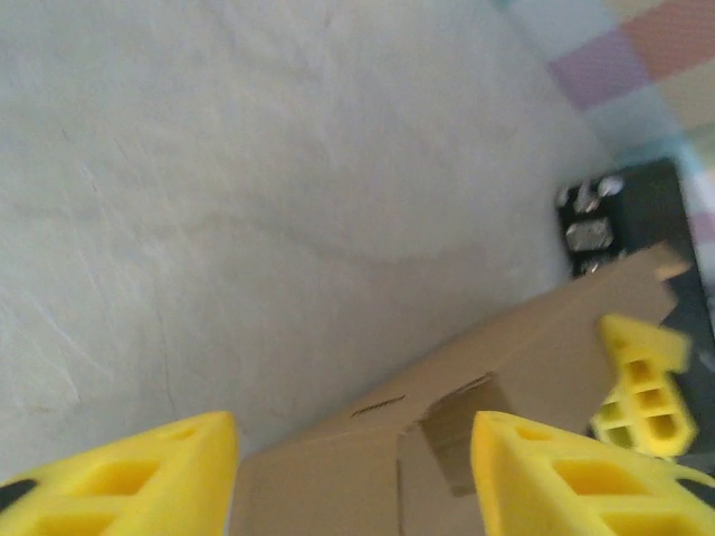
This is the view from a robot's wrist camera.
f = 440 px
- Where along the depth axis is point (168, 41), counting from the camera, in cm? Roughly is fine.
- It's about 25 centimeters away.
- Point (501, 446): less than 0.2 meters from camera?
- yes
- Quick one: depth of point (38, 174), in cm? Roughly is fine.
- Around 20 centimeters.
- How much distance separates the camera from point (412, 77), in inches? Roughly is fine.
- The depth is 14 inches.
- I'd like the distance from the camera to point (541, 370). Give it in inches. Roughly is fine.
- It's about 7 inches away.
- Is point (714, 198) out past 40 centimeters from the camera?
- yes
